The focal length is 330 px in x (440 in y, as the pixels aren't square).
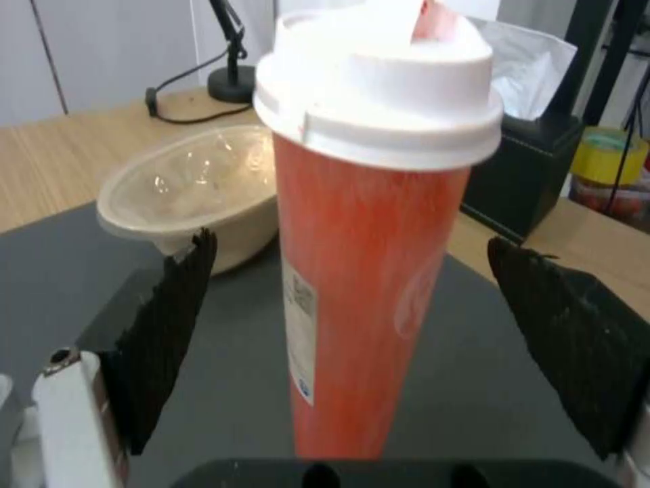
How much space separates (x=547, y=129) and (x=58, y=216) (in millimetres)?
556

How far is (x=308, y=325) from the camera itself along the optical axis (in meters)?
0.135

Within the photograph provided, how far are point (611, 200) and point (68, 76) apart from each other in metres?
1.318

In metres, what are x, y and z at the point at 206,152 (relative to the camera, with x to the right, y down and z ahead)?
(-0.131, -0.073, 0.358)

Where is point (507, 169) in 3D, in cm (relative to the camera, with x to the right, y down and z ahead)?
(20.2, -6.0, 36.4)

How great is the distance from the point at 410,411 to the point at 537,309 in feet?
0.523

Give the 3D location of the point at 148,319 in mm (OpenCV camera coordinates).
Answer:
(-44, 15, 81)

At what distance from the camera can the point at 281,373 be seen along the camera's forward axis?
0.841ft

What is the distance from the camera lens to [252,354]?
10.54 inches

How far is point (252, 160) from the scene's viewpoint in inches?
14.59

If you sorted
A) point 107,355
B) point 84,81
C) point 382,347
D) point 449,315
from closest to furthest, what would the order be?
point 107,355 < point 382,347 < point 449,315 < point 84,81

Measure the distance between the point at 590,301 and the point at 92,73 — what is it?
46.96 inches

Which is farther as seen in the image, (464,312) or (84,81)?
(84,81)

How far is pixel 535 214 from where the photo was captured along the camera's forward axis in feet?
1.178

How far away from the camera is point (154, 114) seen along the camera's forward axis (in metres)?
0.565

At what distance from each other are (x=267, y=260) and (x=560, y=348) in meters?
0.279

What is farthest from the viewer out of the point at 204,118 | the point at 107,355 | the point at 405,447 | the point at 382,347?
the point at 204,118

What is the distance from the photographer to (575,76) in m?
0.531

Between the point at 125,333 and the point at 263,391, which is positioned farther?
the point at 263,391

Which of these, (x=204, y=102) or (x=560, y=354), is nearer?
(x=560, y=354)

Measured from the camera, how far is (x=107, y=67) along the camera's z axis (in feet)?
3.135

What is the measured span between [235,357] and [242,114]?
0.417 meters

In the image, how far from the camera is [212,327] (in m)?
0.283
